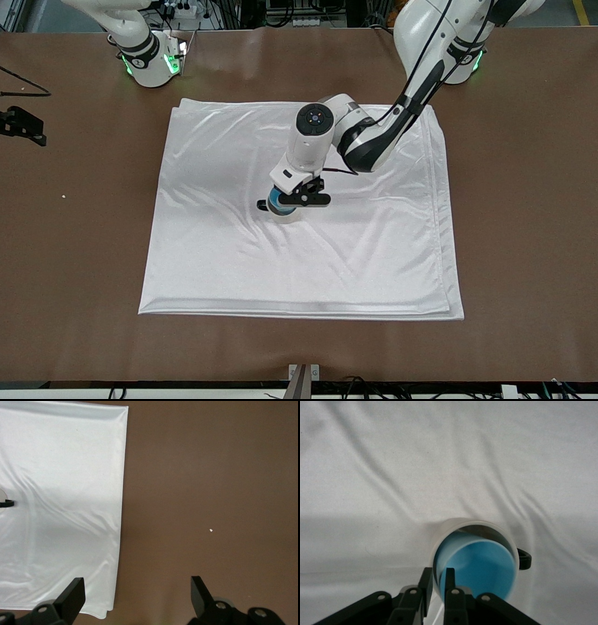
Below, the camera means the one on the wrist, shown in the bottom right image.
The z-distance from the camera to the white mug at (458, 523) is 24.8 centimetres.
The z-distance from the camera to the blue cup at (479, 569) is 22.3 centimetres.
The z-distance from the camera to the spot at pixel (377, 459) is 24.6 centimetres.
